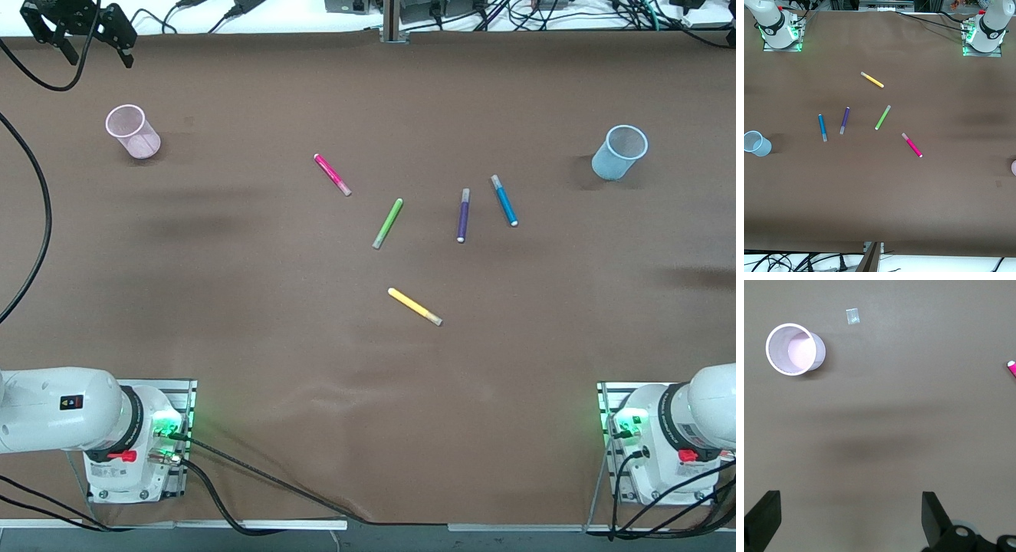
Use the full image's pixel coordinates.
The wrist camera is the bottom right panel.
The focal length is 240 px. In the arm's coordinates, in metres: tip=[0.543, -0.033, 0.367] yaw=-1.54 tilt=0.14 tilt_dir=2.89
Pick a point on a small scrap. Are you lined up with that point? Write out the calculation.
Small scrap: pixel (852, 316)
Where the gripper would land: (868, 397)
Error right in the picture ≈ -0.032 m
Error up in the picture ≈ 0.172 m
Picture right, in the arm's axes = (cos(yaw), sin(yaw)) = (cos(-1.54), sin(-1.54)) = (0.031, -1.000)
Picture up, in the arm's axes = (-sin(yaw), cos(yaw)) = (1.000, 0.031)
Move = error right × picture right + error up × picture up = -0.032 × (0.031, -1.000) + 0.172 × (1.000, 0.031) = (0.171, 0.037) m
Target = tip + move = (0.543, -0.033) + (0.171, 0.037) = (0.714, 0.004) m
Length of the move = √(0.171² + 0.037²) = 0.175 m
Lined up (within 0.02 m)? 0.175 ≥ 0.02, so no
